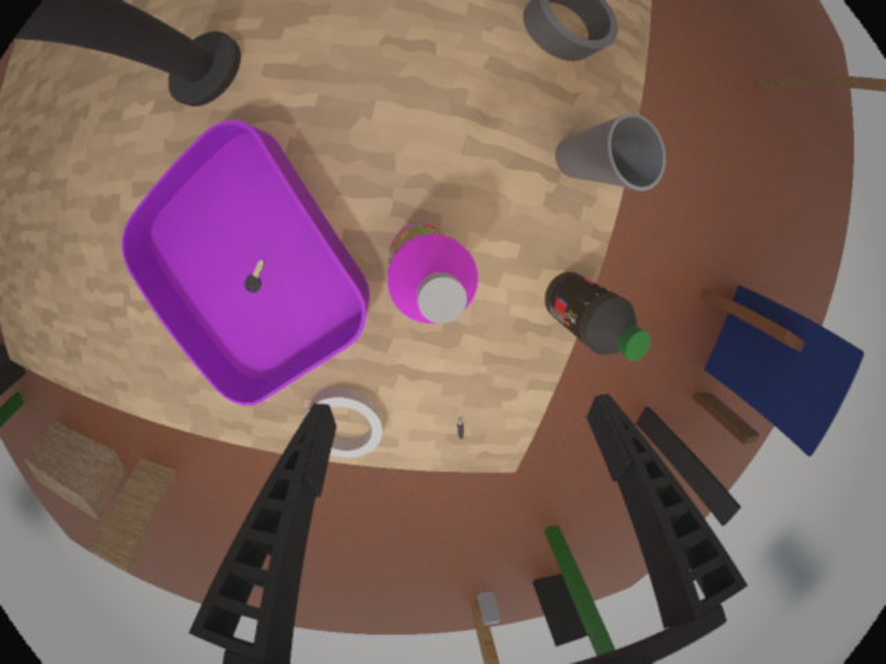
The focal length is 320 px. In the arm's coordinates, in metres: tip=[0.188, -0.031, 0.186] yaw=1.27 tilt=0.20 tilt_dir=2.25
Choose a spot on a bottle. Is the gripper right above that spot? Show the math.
Bottle: pixel (428, 262)
Where the gripper would land: (428, 301)
Gap right in the image: about 0.003 m
Gap up in the image: about 0.020 m
Image right, in the arm's axes = (cos(yaw), sin(yaw)) = (cos(1.27), sin(1.27)) = (0.296, 0.955)
Image up, in the arm's axes = (-sin(yaw), cos(yaw)) = (-0.955, 0.296)
Move = gap right * image right + gap up * image up = 0.003 * (0.296, 0.955) + 0.020 * (-0.955, 0.296) = (-0.018, 0.009) m
Target = tip + move = (0.188, -0.031) + (-0.018, 0.009) = (0.170, -0.022) m
Distance to move = sqrt((-0.018)^2 + 0.009^2) = 0.02012 m
Lined up (within 0.02 m)? 0.02012 >= 0.02, so no
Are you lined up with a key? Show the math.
Key: pixel (254, 280)
Where the gripper would land: (428, 301)
Gap right in the image: about -0.178 m
Gap up in the image: about -0.010 m (measured in the arm's xy plane; from this camera angle, the point appears above the landing spot)
Image right, in the arm's axes = (cos(yaw), sin(yaw)) = (cos(1.27), sin(1.27)) = (0.296, 0.955)
Image up, in the arm's axes = (-sin(yaw), cos(yaw)) = (-0.955, 0.296)
Move = gap right * image right + gap up * image up = -0.178 * (0.296, 0.955) + (-0.010) * (-0.955, 0.296) = (-0.043, -0.173) m
Target = tip + move = (0.188, -0.031) + (-0.043, -0.173) = (0.145, -0.204) m
Distance to move = sqrt((-0.043)^2 + (-0.173)^2) = 0.178 m
Lined up (within 0.02 m)? 0.178 >= 0.02, so no
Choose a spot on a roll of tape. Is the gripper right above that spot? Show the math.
Roll of tape: pixel (360, 404)
Where the gripper would land: (428, 301)
Gap right in the image: about -0.072 m
Gap up in the image: about -0.167 m
Image right, in the arm's axes = (cos(yaw), sin(yaw)) = (cos(1.27), sin(1.27)) = (0.296, 0.955)
Image up, in the arm's axes = (-sin(yaw), cos(yaw)) = (-0.955, 0.296)
Move = gap right * image right + gap up * image up = -0.072 * (0.296, 0.955) + (-0.167) * (-0.955, 0.296) = (0.138, -0.118) m
Target = tip + move = (0.188, -0.031) + (0.138, -0.118) = (0.326, -0.149) m
Distance to move = sqrt(0.138^2 + (-0.118)^2) = 0.182 m
Lined up (within 0.02 m)? 0.182 >= 0.02, so no
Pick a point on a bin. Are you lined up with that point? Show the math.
Bin: pixel (223, 245)
Where the gripper would land: (428, 301)
Gap right in the image: about -0.211 m
Gap up in the image: about 0.033 m
Image right, in the arm's axes = (cos(yaw), sin(yaw)) = (cos(1.27), sin(1.27)) = (0.296, 0.955)
Image up, in the arm's axes = (-sin(yaw), cos(yaw)) = (-0.955, 0.296)
Move = gap right * image right + gap up * image up = -0.211 * (0.296, 0.955) + 0.033 * (-0.955, 0.296) = (-0.094, -0.192) m
Target = tip + move = (0.188, -0.031) + (-0.094, -0.192) = (0.094, -0.223) m
Distance to move = sqrt((-0.094)^2 + (-0.192)^2) = 0.214 m
Lined up (within 0.02 m)? 0.214 >= 0.02, so no
